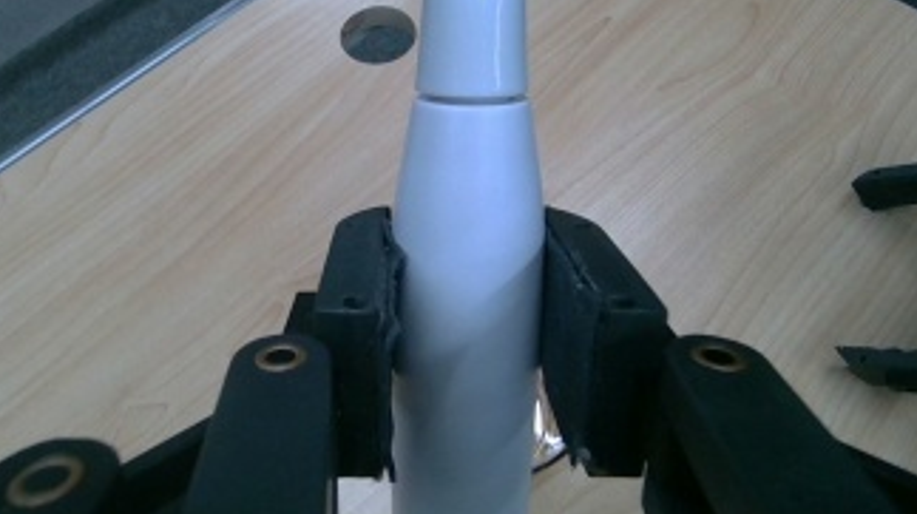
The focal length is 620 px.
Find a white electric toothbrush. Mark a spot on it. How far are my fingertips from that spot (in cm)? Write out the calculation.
Where the fingertips would meet: at (453, 265), depth ≈ 11.4 cm
White electric toothbrush: at (469, 194), depth ≈ 8.8 cm
Forward = object depth − fingertip depth = 8.8 − 11.4 = -2.6 cm
Right of the fingertips ≈ 0.0 cm
Down from the fingertips ≈ -1.2 cm
Straight-line distance = √(forward² + right² + down²) = √((-2.6)² + 0.0² + (-1.2)²) = 2.9 cm
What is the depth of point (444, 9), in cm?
8.7
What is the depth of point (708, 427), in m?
0.060
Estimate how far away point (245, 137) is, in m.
0.373
